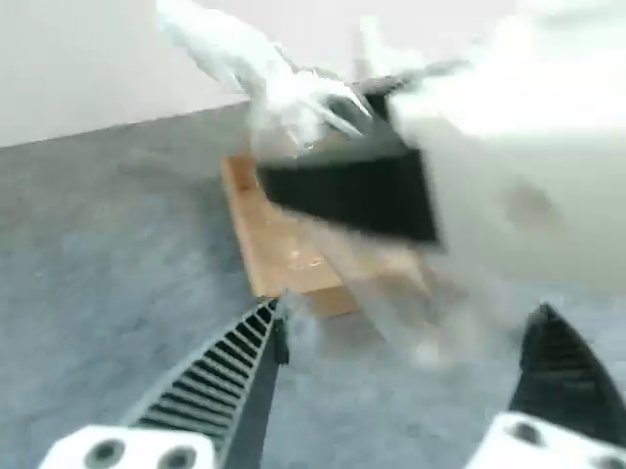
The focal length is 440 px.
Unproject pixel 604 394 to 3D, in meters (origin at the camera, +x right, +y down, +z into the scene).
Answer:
(0.053, 0.029, 0.080)

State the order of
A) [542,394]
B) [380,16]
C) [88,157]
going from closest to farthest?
[542,394], [88,157], [380,16]

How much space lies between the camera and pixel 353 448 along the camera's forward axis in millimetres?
242

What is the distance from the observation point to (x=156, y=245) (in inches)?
13.38

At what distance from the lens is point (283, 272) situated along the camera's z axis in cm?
31.8

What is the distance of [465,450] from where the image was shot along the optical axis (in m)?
0.239

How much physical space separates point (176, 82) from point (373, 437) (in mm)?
389

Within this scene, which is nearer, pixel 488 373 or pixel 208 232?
pixel 488 373

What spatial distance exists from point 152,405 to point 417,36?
53.8cm

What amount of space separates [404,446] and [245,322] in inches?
6.71

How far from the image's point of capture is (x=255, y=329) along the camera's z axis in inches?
4.67

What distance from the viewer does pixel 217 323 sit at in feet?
0.964

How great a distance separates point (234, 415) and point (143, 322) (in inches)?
9.09

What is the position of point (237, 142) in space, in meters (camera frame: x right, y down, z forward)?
(-0.071, -0.087, 0.422)

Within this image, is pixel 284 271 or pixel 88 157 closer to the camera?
pixel 284 271

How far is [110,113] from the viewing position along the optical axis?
46.2cm

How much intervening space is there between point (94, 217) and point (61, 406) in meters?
0.156

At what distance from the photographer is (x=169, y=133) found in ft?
1.424

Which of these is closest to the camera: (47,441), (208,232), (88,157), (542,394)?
(542,394)

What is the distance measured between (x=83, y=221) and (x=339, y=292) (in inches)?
8.62

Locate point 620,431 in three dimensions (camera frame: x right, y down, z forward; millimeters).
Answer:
(50, 32, 71)

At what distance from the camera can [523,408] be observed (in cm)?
8.0

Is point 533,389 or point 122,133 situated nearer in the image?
point 533,389
